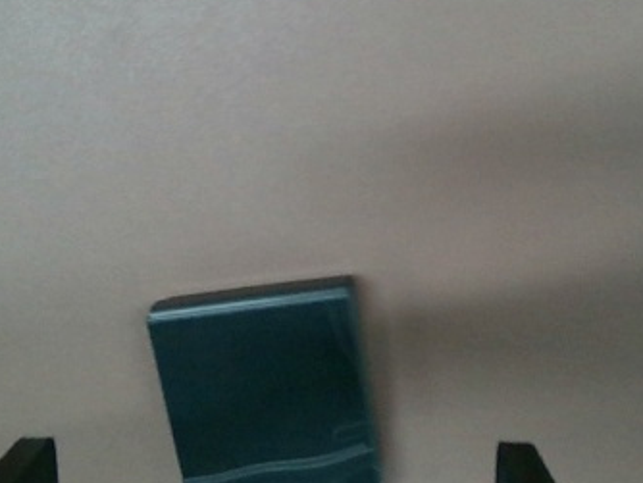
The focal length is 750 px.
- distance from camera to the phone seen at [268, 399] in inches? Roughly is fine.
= 10
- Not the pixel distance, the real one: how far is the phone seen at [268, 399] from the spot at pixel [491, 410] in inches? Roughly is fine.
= 3
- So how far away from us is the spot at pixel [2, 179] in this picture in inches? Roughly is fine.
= 11
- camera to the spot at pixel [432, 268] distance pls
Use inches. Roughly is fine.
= 10
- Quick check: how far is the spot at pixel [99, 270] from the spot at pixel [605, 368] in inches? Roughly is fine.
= 7
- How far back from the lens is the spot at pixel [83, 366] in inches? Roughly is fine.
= 11
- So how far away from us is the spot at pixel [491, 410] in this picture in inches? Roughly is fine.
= 11
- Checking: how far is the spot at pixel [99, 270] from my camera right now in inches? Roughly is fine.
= 11
